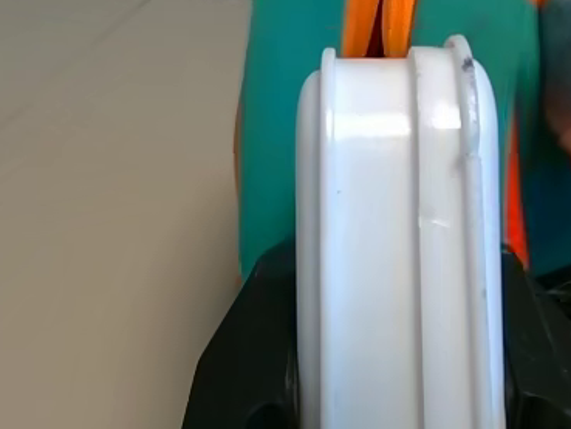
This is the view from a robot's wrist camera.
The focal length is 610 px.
sensor-to-spot at pixel <353, 140> distance ... 9 cm
depth to the spot at pixel <466, 347> ... 8 cm
real distance the spot at pixel <347, 197> to the spot at pixel <231, 417> ... 3 cm
